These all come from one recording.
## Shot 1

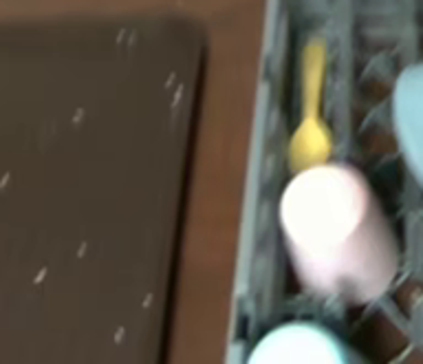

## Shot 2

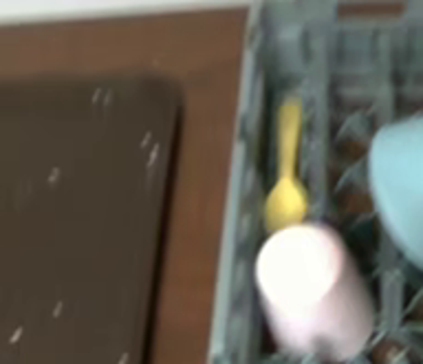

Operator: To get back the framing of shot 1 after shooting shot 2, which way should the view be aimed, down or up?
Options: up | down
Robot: down
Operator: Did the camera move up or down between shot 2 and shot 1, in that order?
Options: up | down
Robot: down
